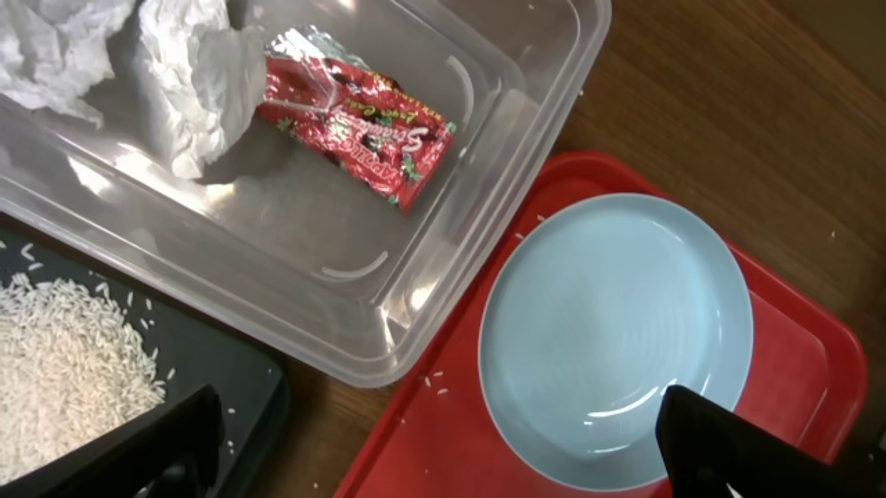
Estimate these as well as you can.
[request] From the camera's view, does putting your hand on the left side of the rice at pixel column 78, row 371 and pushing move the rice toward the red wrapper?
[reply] yes
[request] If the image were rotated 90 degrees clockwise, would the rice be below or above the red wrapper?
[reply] above
